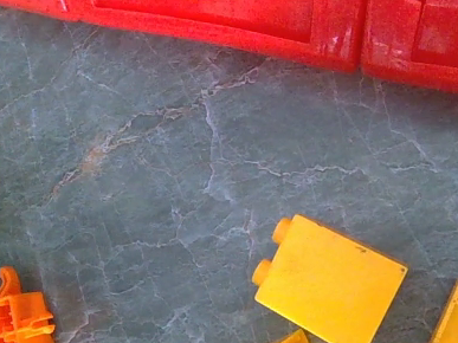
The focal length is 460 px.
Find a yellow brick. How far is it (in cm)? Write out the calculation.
Location: (323, 282)
Endpoints: (274, 258), (385, 314)
Span in pixels = sqrt((385 - 274)^2 + (314 - 258)^2) = 124 px
True span: about 3.8 cm
Distance = focal length * true span / span in pixels = 460 * 3.8 / 124 = 14.1 cm
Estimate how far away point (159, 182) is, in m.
0.205
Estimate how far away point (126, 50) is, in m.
0.217
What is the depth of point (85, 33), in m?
0.227
